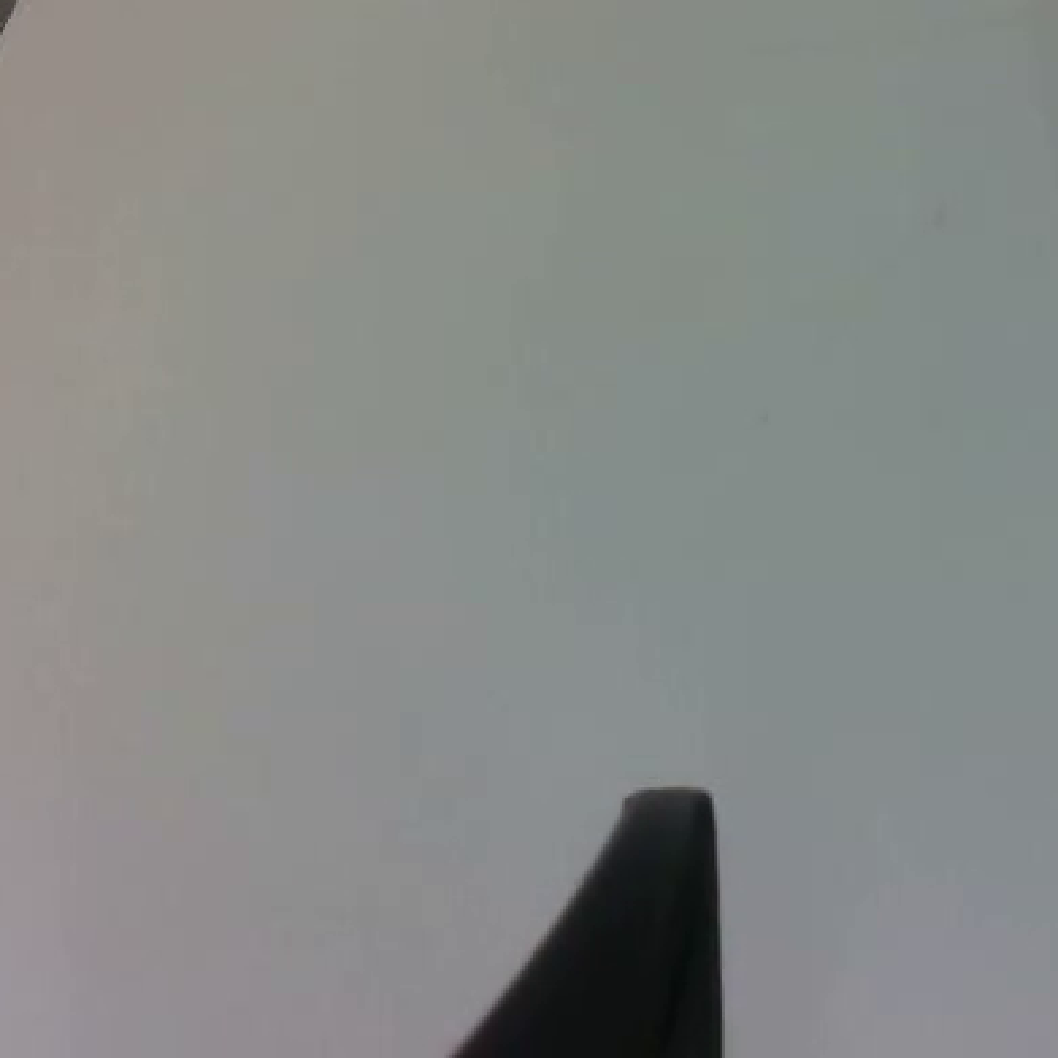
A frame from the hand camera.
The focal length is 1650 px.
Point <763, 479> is 0.0 centimeters above the work surface.
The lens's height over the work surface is 38.1 centimeters.
